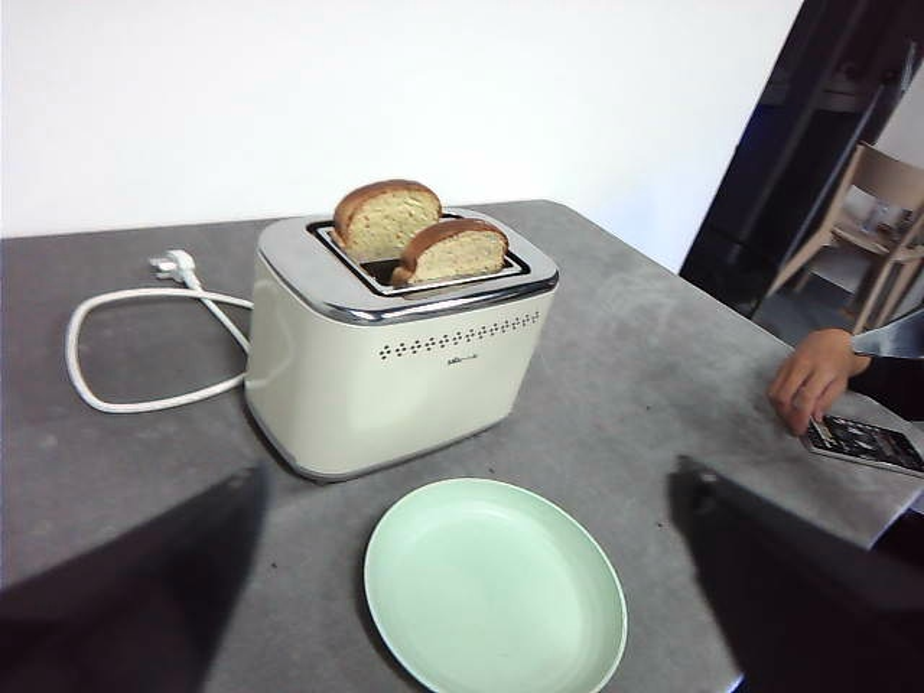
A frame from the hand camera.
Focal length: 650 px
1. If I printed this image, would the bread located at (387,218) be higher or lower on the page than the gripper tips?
higher
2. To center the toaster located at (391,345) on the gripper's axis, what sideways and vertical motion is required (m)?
0.059 m to the left, then 0.094 m down
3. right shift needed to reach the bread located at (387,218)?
no
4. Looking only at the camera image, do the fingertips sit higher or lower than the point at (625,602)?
higher
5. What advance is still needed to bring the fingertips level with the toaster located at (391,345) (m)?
around 0.333 m
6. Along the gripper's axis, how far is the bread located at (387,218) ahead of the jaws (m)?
around 0.430 m
